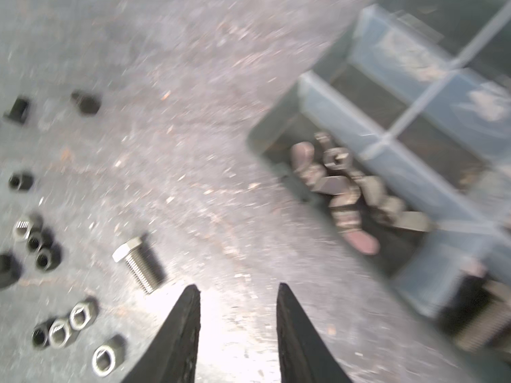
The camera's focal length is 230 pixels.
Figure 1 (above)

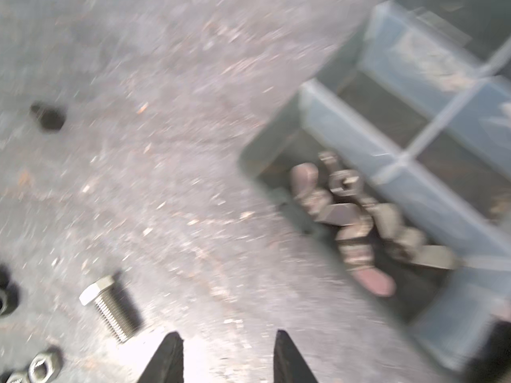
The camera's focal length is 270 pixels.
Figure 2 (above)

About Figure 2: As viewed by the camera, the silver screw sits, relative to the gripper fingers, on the left.
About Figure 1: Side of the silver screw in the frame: left.
